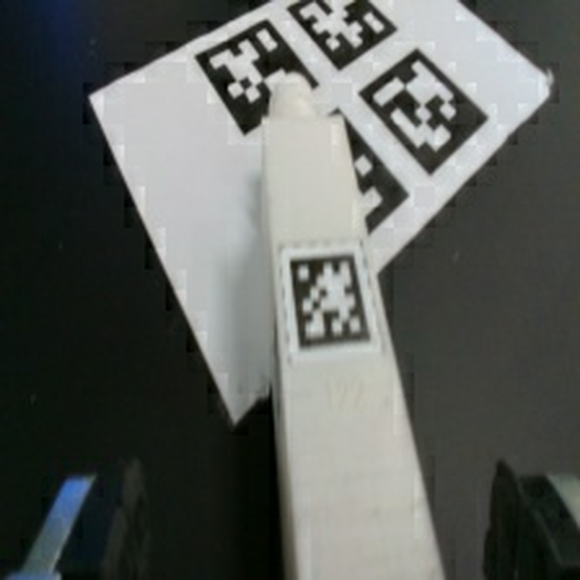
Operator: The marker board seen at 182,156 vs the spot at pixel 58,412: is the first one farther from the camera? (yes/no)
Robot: yes
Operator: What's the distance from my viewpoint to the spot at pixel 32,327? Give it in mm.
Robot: Approximately 143 millimetres.
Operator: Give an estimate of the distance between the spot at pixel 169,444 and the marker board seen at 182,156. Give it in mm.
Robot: About 84 millimetres.
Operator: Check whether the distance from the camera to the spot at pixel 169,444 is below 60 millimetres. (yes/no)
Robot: no
